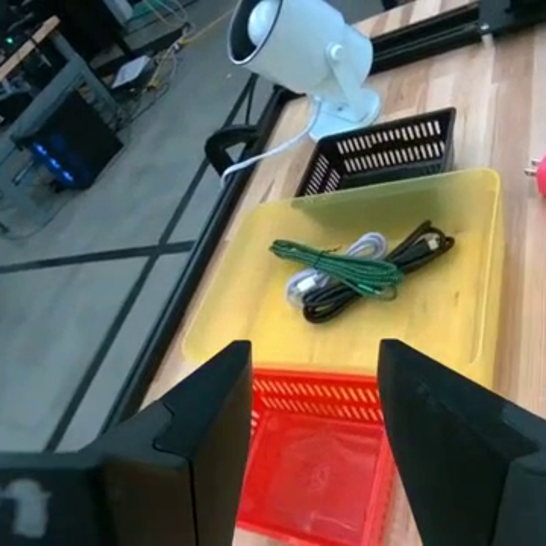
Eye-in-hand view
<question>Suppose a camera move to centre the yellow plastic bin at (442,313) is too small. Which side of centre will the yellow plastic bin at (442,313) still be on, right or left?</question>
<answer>Right</answer>
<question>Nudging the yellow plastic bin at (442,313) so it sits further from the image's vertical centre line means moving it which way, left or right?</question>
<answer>Right</answer>
